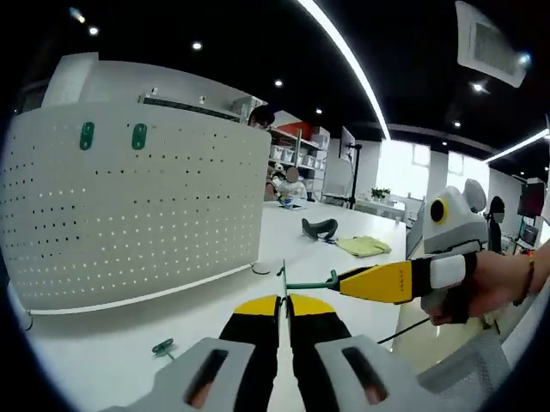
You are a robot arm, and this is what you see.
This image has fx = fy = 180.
Between the spot at pixel <311, 255> and the pegboard @ <137, 214>, the one that lies farther from the camera is the spot at pixel <311, 255>.
The range from the camera to the spot at pixel <282, 206> is 1487 millimetres.
The distance between the camera and the spot at pixel <158, 239> comes out to 286 millimetres.
